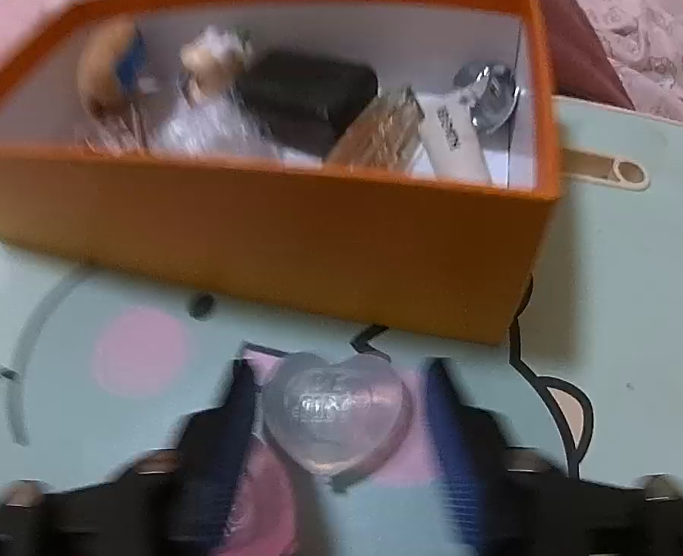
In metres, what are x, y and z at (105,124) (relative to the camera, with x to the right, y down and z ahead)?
(-0.112, -0.071, 0.192)

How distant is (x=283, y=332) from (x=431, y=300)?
5.0cm

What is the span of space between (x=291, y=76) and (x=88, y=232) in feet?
0.333

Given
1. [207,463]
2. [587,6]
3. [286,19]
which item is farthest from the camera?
[587,6]

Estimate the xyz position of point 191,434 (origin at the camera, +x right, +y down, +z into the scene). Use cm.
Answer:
(-3.0, 3.2, 8.8)

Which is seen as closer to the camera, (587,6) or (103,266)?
(103,266)

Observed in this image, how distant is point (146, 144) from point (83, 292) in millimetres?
68

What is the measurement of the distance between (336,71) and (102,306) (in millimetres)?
131

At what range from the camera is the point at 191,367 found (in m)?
0.144

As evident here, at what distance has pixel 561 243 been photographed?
157 mm

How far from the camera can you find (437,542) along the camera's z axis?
108 mm

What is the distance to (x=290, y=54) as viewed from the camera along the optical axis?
18.9cm

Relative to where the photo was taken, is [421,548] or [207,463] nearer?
[207,463]

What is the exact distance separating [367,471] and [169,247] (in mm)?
87

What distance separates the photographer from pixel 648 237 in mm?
155

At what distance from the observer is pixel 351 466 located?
4.78 inches

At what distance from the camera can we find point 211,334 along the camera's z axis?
149mm

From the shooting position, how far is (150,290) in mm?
161

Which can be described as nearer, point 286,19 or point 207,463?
point 207,463

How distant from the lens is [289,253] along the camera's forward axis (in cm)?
12.0

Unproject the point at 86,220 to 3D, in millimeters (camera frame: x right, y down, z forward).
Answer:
(-83, -18, 135)

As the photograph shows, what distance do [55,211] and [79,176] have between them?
0.109 ft

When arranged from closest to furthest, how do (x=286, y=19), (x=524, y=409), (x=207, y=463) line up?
(x=207, y=463), (x=524, y=409), (x=286, y=19)
